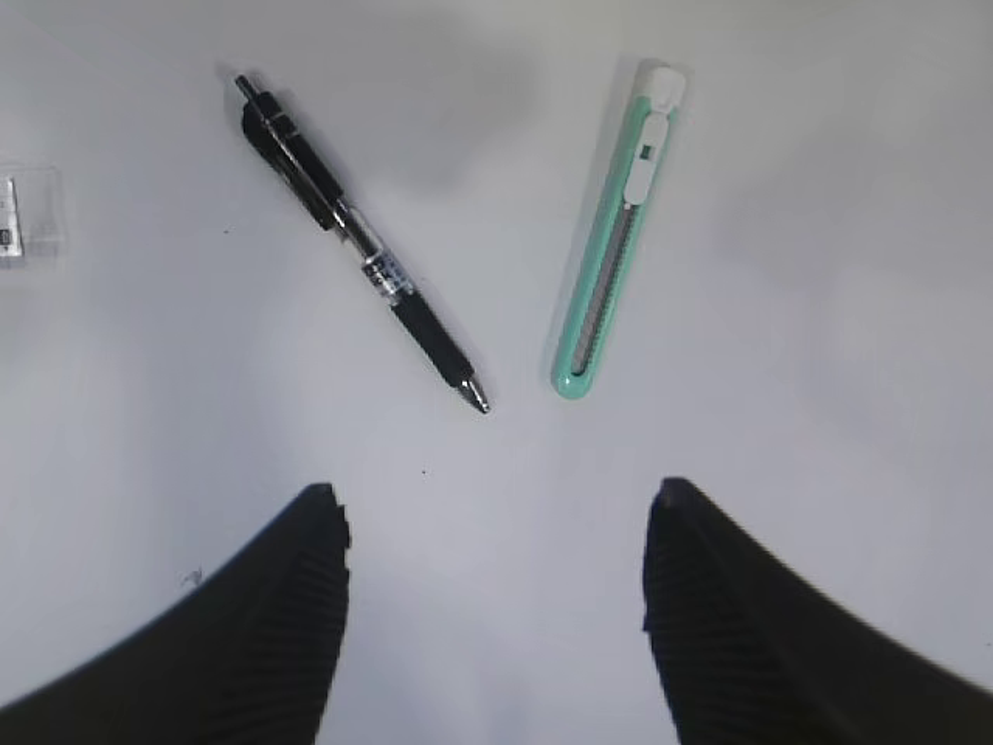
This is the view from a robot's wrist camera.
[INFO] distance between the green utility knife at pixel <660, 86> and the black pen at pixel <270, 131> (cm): 14.0
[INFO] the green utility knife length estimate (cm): 12.7
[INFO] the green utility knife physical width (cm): 1.7
